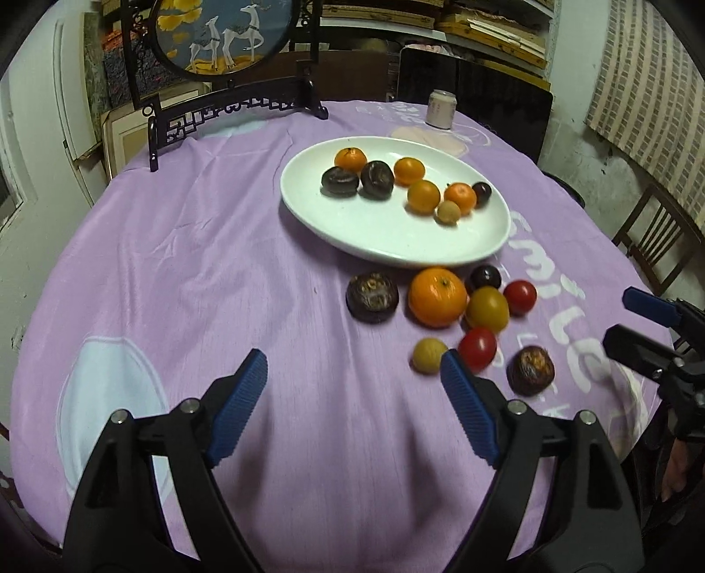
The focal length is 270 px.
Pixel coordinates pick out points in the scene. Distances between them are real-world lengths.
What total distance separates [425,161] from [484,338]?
11.00 inches

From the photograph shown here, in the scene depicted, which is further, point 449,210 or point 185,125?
point 185,125

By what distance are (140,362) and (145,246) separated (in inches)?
5.81

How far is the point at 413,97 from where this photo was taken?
2447 millimetres

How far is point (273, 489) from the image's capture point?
114 mm

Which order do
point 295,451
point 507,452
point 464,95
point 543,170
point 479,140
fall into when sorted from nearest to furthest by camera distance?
point 507,452
point 295,451
point 479,140
point 543,170
point 464,95

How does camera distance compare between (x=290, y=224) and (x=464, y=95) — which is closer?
(x=290, y=224)

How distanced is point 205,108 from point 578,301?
2.255 feet

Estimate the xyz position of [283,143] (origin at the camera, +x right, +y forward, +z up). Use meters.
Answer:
(-0.112, 0.398, 0.225)

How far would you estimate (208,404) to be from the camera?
71mm

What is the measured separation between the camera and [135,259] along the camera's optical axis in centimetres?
21.8

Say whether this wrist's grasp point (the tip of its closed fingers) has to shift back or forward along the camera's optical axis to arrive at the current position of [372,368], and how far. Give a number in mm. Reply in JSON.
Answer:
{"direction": "forward", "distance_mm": 43}

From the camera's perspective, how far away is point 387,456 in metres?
0.134

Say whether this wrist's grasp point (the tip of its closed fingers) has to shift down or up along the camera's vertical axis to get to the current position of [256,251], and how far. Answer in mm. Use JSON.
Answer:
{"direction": "up", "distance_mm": 61}

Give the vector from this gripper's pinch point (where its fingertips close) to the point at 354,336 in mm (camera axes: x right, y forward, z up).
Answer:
(3, 58, -5)

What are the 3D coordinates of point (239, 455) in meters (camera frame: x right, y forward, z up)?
(-0.067, 0.126, -0.104)

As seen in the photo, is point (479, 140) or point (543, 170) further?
point (543, 170)

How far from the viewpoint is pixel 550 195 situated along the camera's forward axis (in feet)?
1.205

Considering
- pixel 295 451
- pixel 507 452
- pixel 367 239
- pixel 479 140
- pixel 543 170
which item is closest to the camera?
pixel 507 452

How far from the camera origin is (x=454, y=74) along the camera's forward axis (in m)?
1.714

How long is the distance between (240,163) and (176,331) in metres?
0.285

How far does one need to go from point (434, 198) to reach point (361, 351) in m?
0.176

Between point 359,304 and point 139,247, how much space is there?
251mm

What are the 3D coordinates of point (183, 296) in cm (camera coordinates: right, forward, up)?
(-14.1, 19.5, -1.4)

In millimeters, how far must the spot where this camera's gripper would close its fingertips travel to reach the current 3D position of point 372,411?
54

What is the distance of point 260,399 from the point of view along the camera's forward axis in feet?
0.497

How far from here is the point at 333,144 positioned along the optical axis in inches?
13.09
